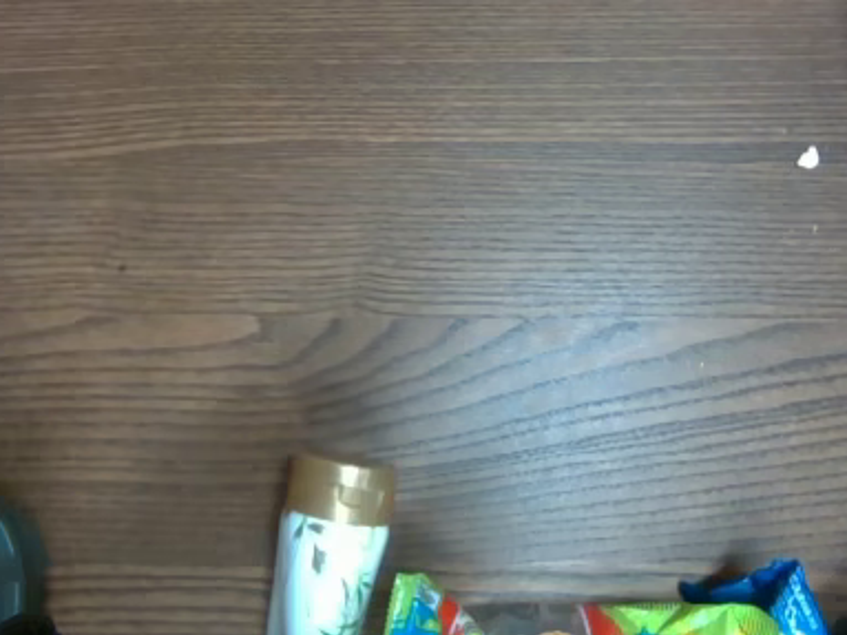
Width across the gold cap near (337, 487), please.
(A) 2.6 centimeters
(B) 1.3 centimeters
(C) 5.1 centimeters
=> A
